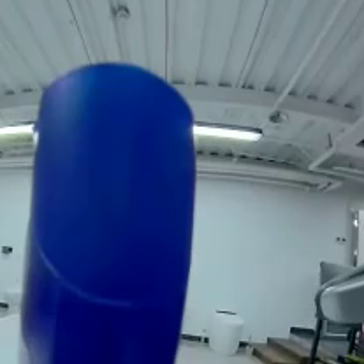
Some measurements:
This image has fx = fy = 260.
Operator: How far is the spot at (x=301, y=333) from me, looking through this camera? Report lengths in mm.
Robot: 3874 millimetres
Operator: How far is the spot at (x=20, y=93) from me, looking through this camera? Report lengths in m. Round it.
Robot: 2.79 metres
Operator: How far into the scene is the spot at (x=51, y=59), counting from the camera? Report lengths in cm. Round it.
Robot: 243 centimetres
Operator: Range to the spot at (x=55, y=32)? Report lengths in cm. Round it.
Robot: 215 centimetres
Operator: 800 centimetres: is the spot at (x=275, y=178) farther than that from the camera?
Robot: no
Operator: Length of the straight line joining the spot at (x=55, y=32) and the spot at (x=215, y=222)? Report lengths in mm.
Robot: 3206 millimetres
